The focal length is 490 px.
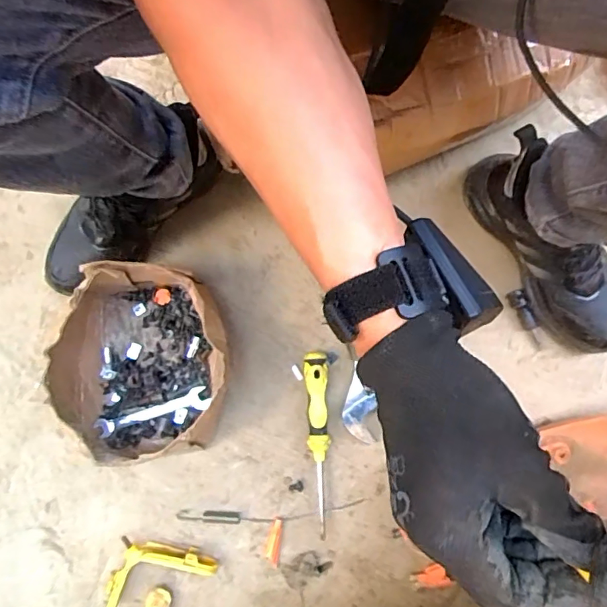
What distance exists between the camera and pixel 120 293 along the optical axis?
1.947 ft

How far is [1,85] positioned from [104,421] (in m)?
0.408

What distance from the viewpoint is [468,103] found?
480mm

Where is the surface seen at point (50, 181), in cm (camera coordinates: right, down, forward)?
(-18.6, -9.0, 35.9)

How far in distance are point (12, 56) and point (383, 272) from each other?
8.14 inches

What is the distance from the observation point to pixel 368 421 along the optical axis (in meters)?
0.575

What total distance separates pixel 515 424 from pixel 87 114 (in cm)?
32.9

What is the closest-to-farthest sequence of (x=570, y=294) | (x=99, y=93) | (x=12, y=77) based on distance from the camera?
(x=12, y=77)
(x=99, y=93)
(x=570, y=294)

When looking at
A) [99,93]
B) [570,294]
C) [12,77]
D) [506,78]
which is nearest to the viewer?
[12,77]

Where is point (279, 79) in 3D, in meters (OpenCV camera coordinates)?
(-0.011, -0.107, 0.232)

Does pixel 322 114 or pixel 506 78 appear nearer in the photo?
pixel 322 114

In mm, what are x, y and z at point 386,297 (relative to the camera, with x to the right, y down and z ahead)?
(40, -3, 231)

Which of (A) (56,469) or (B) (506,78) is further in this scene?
(A) (56,469)

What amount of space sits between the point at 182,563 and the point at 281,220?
0.439 metres

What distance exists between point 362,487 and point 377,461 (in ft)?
0.112

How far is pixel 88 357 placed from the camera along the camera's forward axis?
0.571 meters

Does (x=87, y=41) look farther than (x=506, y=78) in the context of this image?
No

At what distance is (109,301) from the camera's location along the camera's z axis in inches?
23.22

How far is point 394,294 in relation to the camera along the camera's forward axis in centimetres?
23.1

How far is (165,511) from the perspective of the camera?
56.4 cm

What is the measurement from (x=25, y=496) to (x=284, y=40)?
575 mm

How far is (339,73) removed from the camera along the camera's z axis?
9.74 inches

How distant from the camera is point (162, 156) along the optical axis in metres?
0.472
